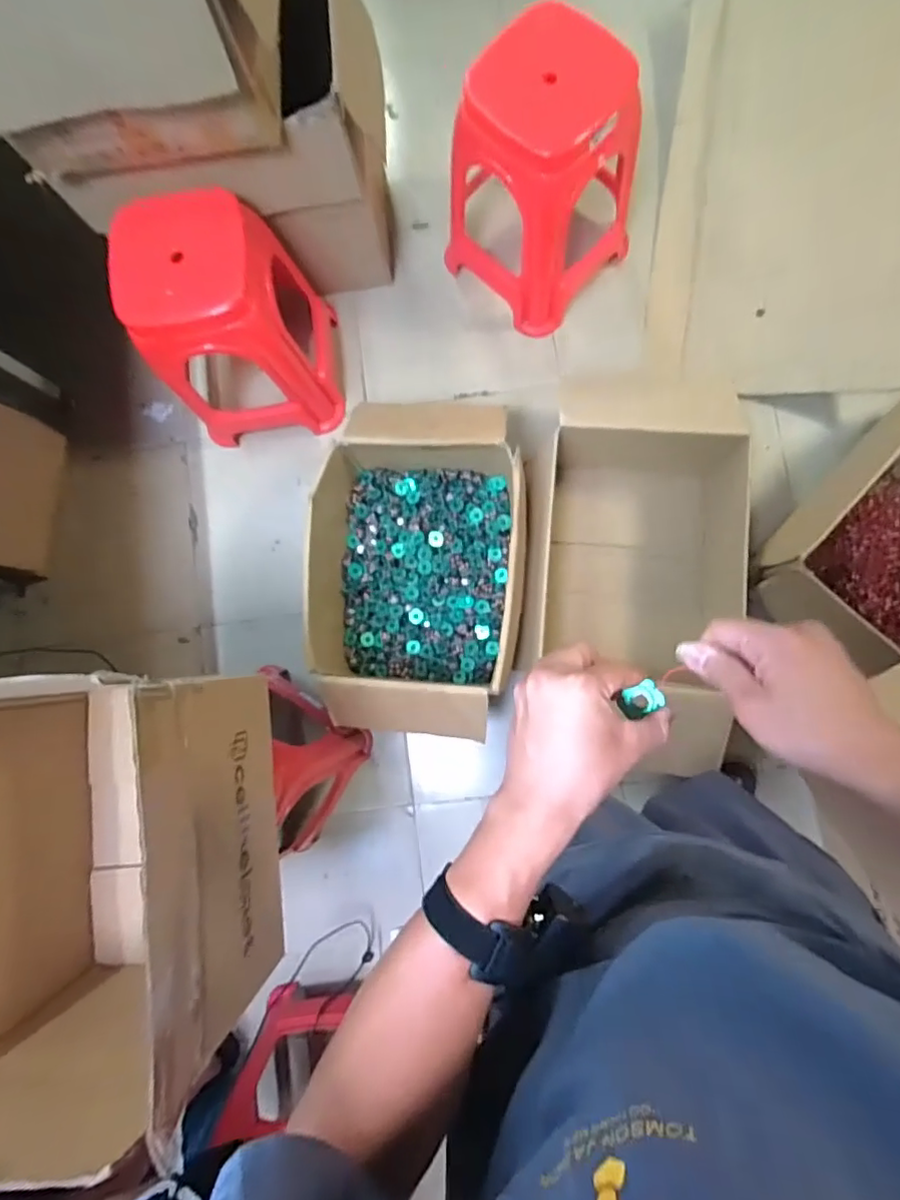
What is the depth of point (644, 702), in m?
0.41
